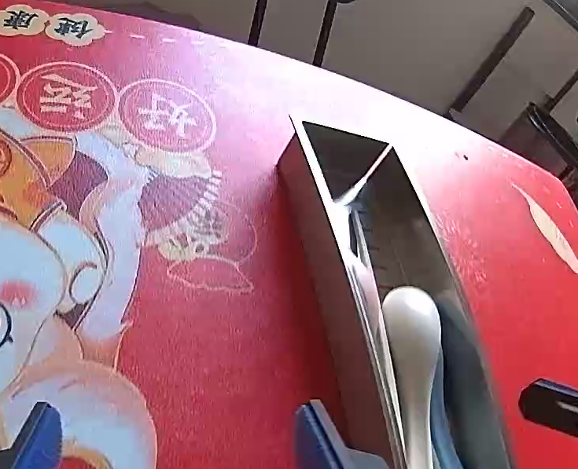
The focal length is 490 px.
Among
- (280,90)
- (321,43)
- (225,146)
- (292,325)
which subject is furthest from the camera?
(321,43)

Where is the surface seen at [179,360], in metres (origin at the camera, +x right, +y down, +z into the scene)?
(-0.052, 0.061, 0.225)

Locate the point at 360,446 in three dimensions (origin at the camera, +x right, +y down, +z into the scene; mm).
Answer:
(41, 107, 233)

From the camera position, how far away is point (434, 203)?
427 millimetres

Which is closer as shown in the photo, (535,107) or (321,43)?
(321,43)

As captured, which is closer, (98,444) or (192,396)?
(98,444)

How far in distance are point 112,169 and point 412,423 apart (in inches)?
9.05

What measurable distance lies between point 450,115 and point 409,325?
4.468 feet

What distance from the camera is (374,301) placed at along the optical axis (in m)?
0.28

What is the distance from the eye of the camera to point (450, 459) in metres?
0.26

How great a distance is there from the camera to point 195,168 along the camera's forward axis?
0.31 metres

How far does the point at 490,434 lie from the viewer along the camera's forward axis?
0.829 ft

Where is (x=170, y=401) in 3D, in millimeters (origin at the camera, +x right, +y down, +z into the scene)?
(-54, 78, 211)

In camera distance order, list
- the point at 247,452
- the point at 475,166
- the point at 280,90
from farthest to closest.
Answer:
the point at 475,166
the point at 280,90
the point at 247,452

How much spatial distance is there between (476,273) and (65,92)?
352mm

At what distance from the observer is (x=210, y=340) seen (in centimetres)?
24.0

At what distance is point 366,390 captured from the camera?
0.765 ft

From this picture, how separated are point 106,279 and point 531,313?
1.214 ft

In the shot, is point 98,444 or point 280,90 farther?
point 280,90

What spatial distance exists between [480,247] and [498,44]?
1.15m

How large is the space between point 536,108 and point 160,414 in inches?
56.32

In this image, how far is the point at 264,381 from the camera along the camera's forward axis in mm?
241

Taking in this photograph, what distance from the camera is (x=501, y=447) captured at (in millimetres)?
243
